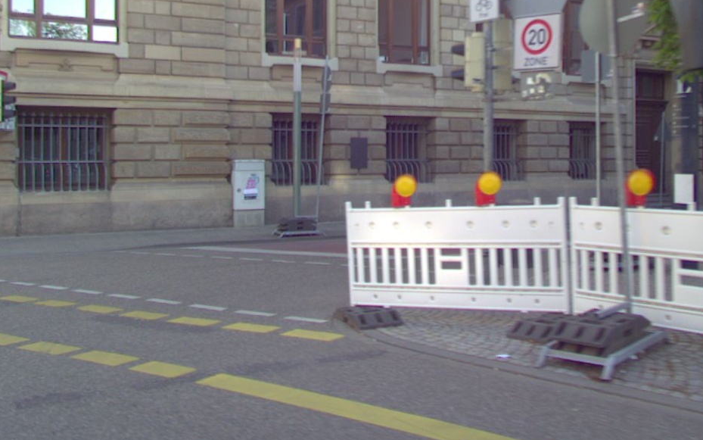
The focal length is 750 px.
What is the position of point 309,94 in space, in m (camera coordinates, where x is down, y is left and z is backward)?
(-3.13, 1.09, -19.19)

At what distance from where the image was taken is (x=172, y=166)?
17.7 m

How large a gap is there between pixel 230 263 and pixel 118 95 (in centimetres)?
723

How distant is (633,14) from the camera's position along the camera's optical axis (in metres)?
5.70

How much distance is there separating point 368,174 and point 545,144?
20.1 ft

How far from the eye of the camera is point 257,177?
18425mm

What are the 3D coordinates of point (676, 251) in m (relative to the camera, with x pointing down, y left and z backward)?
(0.23, -2.49, -5.73)

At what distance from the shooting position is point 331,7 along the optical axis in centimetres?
1967

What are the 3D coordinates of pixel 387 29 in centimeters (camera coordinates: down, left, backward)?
(-621, -119, -2497)

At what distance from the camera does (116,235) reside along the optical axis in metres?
16.3

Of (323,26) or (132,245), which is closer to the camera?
(132,245)

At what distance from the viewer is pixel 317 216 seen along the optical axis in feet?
57.5

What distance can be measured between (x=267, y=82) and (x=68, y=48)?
15.3ft

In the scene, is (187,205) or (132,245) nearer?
(132,245)

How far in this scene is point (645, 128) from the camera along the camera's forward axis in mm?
25672

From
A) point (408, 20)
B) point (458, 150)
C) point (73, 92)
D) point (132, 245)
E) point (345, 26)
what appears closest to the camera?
point (132, 245)

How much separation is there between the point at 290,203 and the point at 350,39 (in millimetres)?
4521

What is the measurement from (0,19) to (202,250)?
6932 mm

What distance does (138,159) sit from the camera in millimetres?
17449

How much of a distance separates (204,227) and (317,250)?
473 cm

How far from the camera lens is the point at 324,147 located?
2006 centimetres

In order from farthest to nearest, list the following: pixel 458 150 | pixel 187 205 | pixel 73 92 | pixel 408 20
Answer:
pixel 408 20 > pixel 458 150 > pixel 187 205 > pixel 73 92
